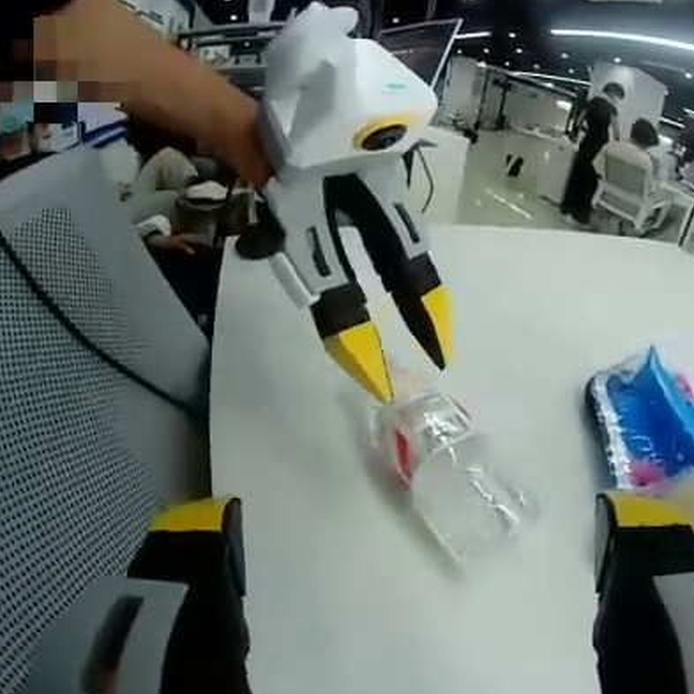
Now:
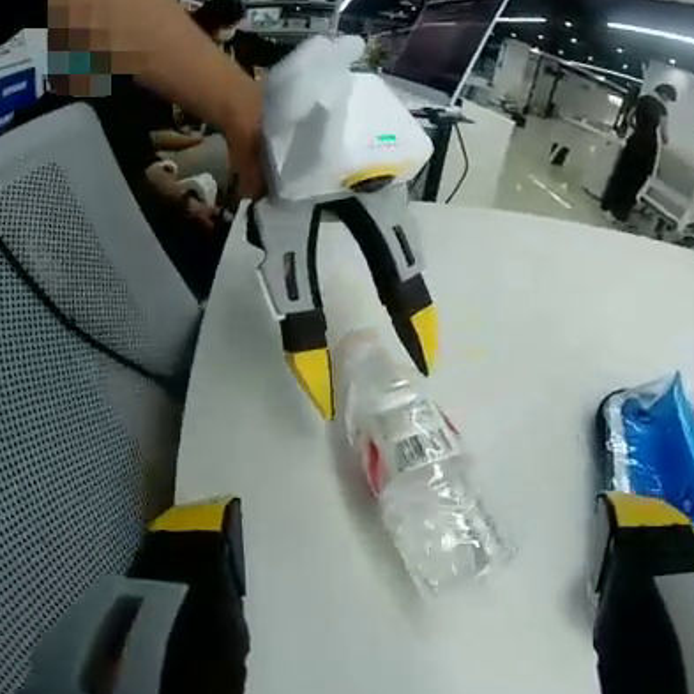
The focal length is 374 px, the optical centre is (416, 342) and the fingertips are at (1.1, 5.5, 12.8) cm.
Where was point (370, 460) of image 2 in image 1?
[399, 449]
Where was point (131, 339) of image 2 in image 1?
[147, 367]
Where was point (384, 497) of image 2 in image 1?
[414, 482]
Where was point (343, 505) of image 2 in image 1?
[376, 496]
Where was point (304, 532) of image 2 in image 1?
[344, 524]
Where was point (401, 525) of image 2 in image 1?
[432, 504]
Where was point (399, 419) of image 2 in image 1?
[420, 409]
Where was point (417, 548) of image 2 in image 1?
[448, 522]
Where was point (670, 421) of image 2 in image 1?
[651, 391]
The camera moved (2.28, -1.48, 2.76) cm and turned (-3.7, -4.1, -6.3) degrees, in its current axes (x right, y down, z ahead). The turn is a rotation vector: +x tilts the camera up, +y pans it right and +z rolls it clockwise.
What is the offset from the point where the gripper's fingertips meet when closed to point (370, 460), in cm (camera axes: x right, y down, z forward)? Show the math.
In image 1: (399, 449)
Lens distortion: small
Without the rotation = (399, 449) rotated by (3.7, 4.1, 6.3) degrees = (416, 422)
Shift in x = 416 - 370 = 46 px
Pixels from centre = 416 - 416 = 0 px
Depth = (focal length × move right - pixels from centre × move ahead) / shift = (374 × 2.28 - 0 × 2.76) / 46 = (852.72 - 0) / 46 = 852.72 / 46 = 18.5 cm
Right of the camera ≈ -2.3 cm
Down from the camera ≈ 6.1 cm
From the fingertips = (right, down, depth) - fingertips = (-2.3, 6.1, 18.5) - (1.1, 5.5, 12.8) = (-3.4, 0.6, 5.7) cm
Between the fingers? no
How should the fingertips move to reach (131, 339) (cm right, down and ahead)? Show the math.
In image 1: (147, 367)
Lens distortion: too large to triangulate
Depth by eye ≈ 20.3 cm
Right of the camera ≈ -19.6 cm
Down from the camera ≈ -0.1 cm
From the fingertips = (right, down, depth) - fingertips = (-19.6, -0.1, 20.3) - (1.1, 5.5, 12.8) = (-20.7, -5.6, 7.5) cm
Between the fingers? no
